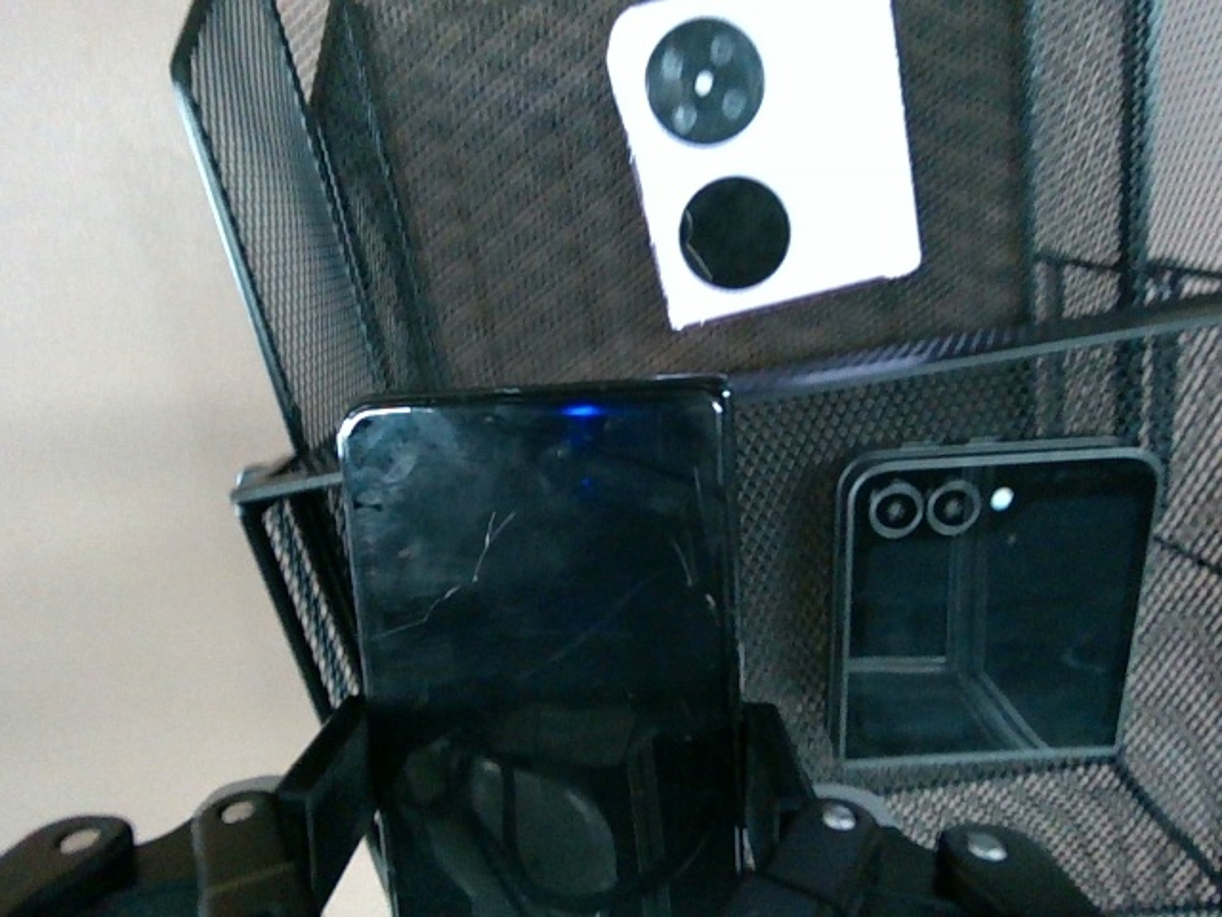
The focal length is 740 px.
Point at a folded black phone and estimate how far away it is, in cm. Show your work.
Position in the image: (993, 602)
Edge pixels: (837, 602), (1136, 613)
Span in the image = √((1136 − 837)² + (613 − 602)²) = 299 px
Actual span ≈ 7.4 cm
Depth = focal length × actual span ÷ span in the image = 740 × 7.4 ÷ 299 = 18.3 cm
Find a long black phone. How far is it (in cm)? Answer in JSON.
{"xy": [539, 633], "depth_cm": 13.4}
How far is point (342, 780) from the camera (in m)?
0.131
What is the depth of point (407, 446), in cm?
12.8
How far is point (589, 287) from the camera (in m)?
0.292
